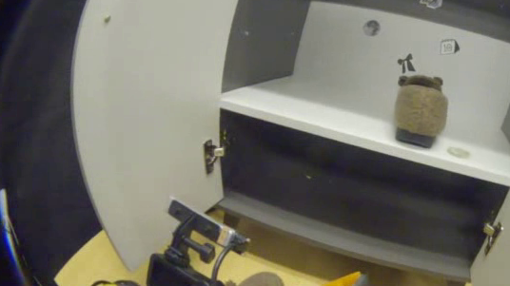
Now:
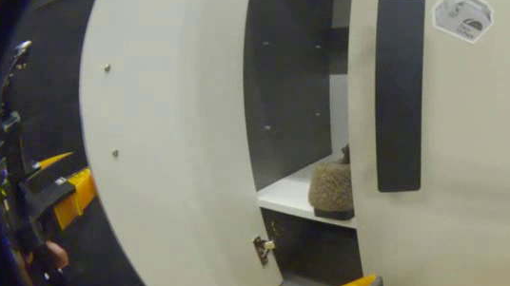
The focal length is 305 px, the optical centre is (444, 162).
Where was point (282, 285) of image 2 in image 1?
[221, 201]
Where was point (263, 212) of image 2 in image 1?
[222, 114]
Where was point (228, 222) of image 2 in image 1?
[185, 119]
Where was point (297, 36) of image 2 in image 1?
out of view
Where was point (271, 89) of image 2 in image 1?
[260, 0]
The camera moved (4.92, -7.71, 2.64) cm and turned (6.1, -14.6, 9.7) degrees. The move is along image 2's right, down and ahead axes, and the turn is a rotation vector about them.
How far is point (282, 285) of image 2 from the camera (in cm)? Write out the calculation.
In image 1: (221, 201)
Lens distortion: too large to triangulate
Depth by eye: about 46.4 cm
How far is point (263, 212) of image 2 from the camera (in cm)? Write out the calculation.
In image 1: (222, 114)
Lens distortion: too large to triangulate
Depth by eye: about 44.2 cm
